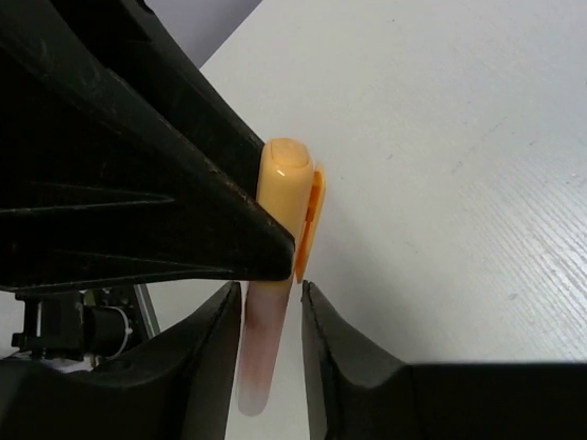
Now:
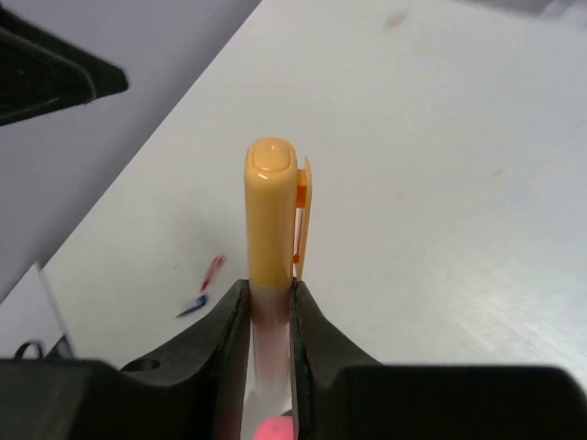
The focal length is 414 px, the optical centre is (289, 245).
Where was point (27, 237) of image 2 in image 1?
hidden
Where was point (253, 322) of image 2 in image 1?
on the gripper
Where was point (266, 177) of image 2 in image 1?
moved
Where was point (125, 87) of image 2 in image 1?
moved
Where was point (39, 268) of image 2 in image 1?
hidden
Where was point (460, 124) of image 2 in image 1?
out of view
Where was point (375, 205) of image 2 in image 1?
[552, 169]
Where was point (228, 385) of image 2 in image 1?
on the gripper
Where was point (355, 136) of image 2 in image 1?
[539, 59]
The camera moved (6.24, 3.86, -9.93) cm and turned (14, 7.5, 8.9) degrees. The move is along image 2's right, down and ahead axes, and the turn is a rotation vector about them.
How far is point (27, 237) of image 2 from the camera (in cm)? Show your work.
Same point in image 1: hidden, so can't triangulate
Depth ~ 71.7 cm
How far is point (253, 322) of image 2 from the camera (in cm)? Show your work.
Same point in image 1: it moves with the camera, so can't triangulate
Depth ~ 14.5 cm
